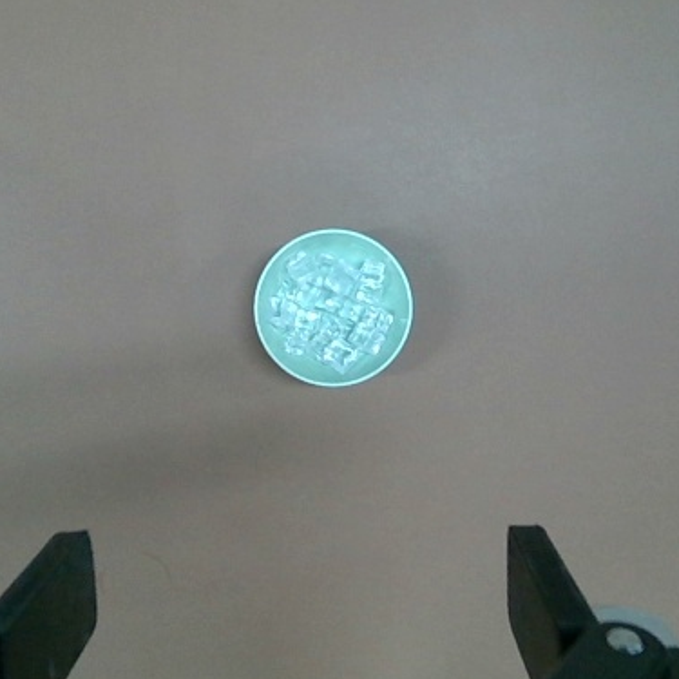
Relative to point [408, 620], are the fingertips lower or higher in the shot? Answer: The fingertips are higher in the shot.
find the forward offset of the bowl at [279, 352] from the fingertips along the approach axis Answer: Still 44.2 cm.
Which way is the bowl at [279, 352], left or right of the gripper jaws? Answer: Left, as far as I can tell.
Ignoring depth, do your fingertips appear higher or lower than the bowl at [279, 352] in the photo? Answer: In the photo, the fingertips appear lower than the bowl at [279, 352].
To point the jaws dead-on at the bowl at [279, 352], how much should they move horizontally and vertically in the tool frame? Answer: Move 4.4 cm left and 4.9 cm down.
